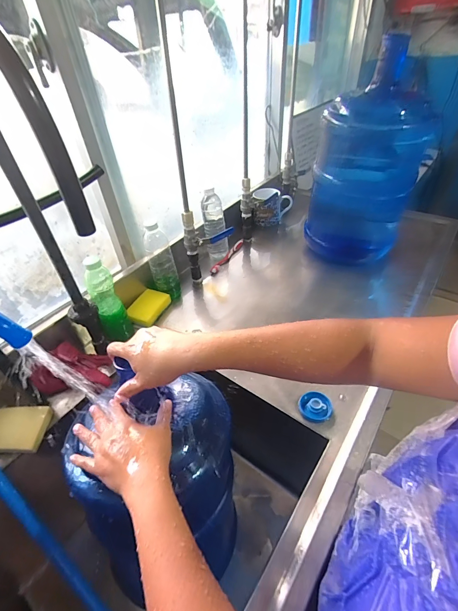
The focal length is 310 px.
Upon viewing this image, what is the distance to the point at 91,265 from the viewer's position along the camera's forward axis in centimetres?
58.9

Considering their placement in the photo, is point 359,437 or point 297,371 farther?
point 359,437

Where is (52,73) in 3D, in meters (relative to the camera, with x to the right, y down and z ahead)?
(-0.314, -0.412, 0.549)

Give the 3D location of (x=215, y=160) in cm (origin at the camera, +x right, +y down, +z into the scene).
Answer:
(-4.4, -45.2, 96.5)

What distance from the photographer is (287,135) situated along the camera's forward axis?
1103mm

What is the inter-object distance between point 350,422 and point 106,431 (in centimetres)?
39.6

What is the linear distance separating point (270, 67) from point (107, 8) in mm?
958

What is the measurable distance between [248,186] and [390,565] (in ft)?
2.706

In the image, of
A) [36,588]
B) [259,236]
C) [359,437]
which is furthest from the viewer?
[259,236]

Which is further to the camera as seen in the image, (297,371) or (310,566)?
(310,566)

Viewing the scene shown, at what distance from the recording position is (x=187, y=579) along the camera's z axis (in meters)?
0.277

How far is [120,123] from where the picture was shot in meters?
1.758

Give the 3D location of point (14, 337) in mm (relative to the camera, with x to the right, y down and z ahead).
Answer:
(-195, 29, 280)

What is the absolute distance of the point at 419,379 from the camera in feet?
1.019

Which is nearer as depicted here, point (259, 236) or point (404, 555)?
point (404, 555)

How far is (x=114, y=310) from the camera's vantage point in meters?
0.651

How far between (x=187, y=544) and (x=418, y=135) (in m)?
0.807

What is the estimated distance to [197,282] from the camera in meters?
0.852

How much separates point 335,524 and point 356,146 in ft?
2.451

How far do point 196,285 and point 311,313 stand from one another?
318mm

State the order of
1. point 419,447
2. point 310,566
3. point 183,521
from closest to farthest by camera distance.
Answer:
point 419,447
point 183,521
point 310,566

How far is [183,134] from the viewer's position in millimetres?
850

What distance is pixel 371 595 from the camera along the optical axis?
0.231 metres
